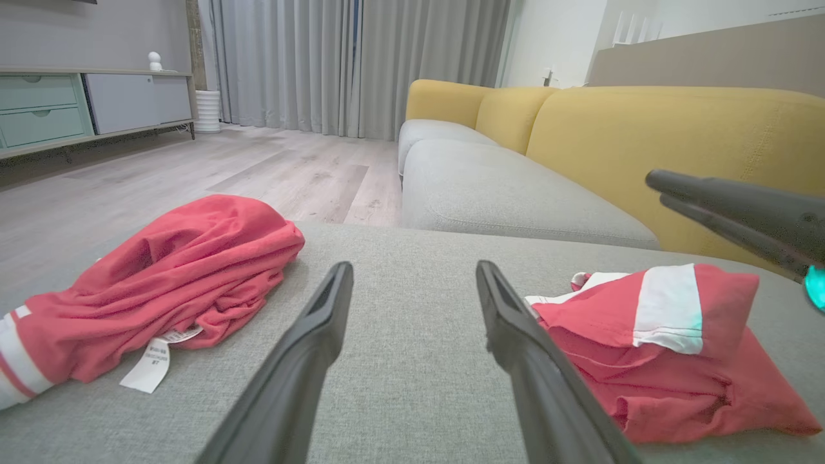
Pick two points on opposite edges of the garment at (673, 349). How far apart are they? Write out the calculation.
True size ≈ 12.6 cm
Endpoints: (669, 267), (678, 441)
Size in the image = √((678 - 669)² + (441 - 267)²) = 174 px
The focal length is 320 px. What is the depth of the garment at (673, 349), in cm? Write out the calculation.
Distance = focal length · true size / size in the image = 320 · 12.6 / 174 = 23.2 cm
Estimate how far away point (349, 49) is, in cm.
323.4
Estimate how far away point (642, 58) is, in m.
1.300
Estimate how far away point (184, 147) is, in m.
2.239
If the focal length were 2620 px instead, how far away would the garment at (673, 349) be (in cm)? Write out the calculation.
Distance = focal length · true size / size in the image = 2620 · 12.6 / 174 = 189.7 cm
